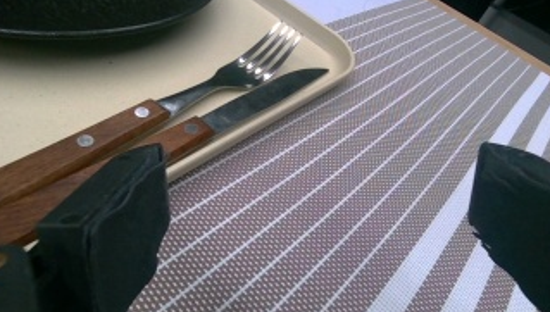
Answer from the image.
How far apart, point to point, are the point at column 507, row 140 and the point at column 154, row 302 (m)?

Approx. 0.252 m.

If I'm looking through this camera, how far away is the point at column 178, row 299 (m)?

Approx. 0.132 m.

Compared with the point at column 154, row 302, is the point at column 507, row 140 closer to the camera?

No.

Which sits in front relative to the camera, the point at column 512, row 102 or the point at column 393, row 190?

The point at column 393, row 190.

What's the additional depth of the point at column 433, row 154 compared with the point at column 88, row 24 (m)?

Approx. 0.048 m.

